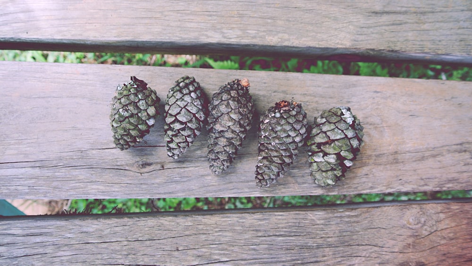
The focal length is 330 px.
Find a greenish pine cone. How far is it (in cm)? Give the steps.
Location: (228, 123)
Opposite edges: (216, 174), (239, 79)
Size in the image = √((239 − 216)² + (174 − 79)²) = 98 px
Real size ≈ 7.3 cm
Distance from the camera = focal length × real size / size in the image = 330 × 7.3 / 98 = 24.6 cm
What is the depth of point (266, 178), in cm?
25.9
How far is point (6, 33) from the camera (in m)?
0.281
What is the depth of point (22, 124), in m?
0.277
